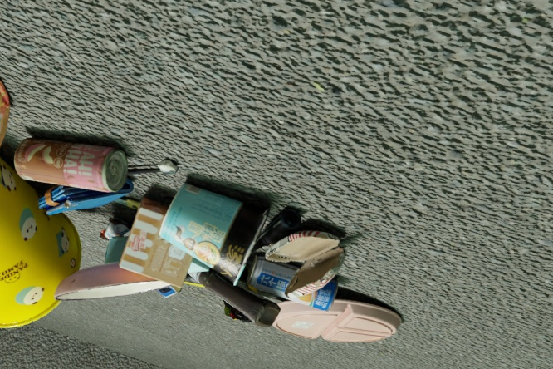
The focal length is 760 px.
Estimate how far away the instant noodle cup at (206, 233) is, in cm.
99.6
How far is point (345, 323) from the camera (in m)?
1.313
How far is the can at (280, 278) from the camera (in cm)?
119.7
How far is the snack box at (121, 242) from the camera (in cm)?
124.6
